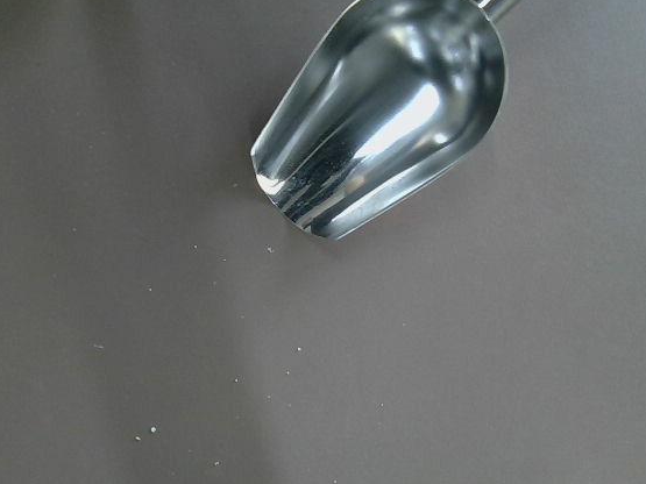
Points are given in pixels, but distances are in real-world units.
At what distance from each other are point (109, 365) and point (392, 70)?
23.7 centimetres

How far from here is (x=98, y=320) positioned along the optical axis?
32.2 cm

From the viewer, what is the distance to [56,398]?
0.325 m

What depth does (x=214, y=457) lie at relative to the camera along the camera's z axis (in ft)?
1.075

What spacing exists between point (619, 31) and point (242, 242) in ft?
0.820

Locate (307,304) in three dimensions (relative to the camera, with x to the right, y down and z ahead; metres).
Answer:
(-0.009, 0.037, 0.321)

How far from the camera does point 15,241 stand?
31.9cm

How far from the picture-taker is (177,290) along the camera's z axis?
1.052 ft

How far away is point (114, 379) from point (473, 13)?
28.6 centimetres

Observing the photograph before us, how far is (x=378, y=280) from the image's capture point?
0.320m

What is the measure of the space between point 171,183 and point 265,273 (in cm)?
7.6

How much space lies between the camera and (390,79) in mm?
287

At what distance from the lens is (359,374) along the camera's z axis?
12.73 inches

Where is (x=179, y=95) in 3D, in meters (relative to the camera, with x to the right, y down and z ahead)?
(-0.082, -0.084, 0.313)

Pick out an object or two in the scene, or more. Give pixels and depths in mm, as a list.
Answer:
- metal scoop [388, 104]: 289 mm
